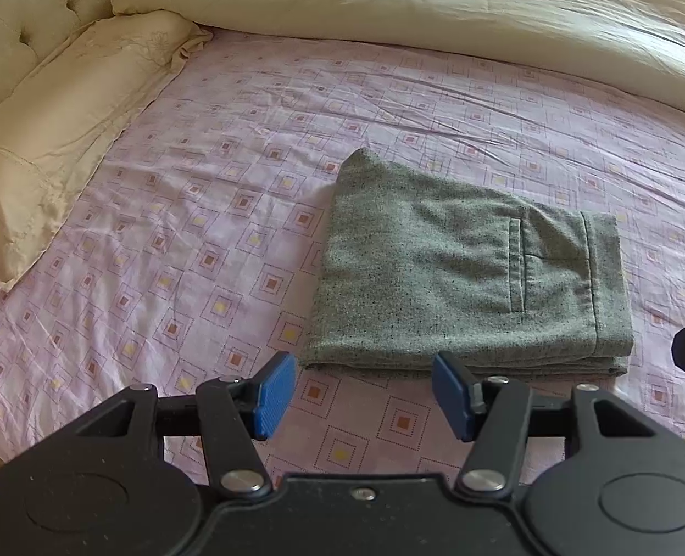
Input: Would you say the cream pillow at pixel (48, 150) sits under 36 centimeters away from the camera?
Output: Nope
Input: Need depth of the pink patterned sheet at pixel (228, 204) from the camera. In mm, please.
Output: 465 millimeters
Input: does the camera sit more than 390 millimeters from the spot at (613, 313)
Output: Nope
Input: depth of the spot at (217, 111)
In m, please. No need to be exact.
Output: 0.58 meters
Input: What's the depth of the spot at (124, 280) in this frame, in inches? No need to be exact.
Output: 17 inches
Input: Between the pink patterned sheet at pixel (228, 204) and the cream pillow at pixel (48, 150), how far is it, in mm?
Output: 351 millimeters
